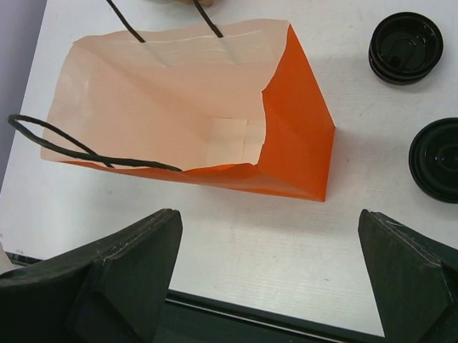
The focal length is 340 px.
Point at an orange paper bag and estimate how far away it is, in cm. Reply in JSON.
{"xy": [188, 101], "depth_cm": 44.5}
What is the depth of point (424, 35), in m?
0.432
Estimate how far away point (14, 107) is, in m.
0.733
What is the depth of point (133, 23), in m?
0.653
